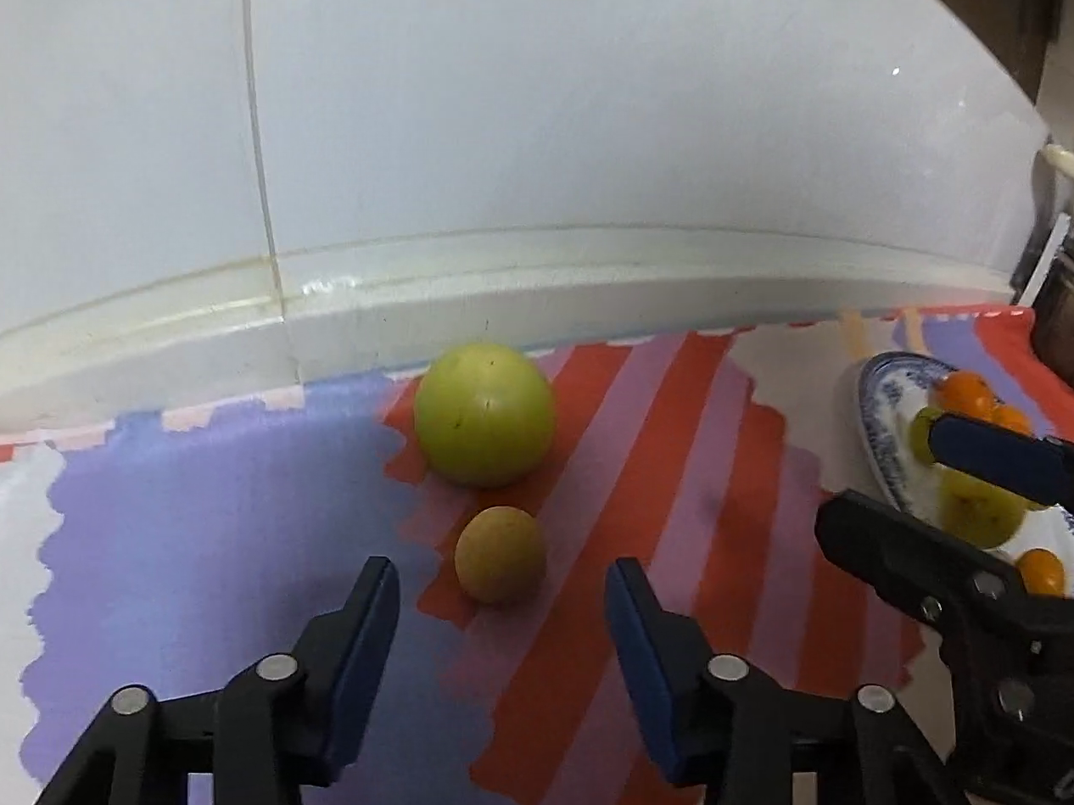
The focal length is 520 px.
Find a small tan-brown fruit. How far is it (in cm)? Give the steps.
Location: (500, 554)
Opposite edges: (498, 505), (498, 607)
Size in pixels = 607 - 505 = 102 px
Actual size ≈ 3.0 cm
Depth = focal length * actual size / size in pixels = 520 * 3.0 / 102 = 15.3 cm
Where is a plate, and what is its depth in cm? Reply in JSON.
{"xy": [881, 404], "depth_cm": 22.3}
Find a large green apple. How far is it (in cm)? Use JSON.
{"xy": [484, 414], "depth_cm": 16.1}
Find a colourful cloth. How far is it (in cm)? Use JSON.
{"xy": [211, 539], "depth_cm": 15.6}
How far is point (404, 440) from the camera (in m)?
0.194
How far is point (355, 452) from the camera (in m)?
0.186
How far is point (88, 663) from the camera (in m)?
0.118
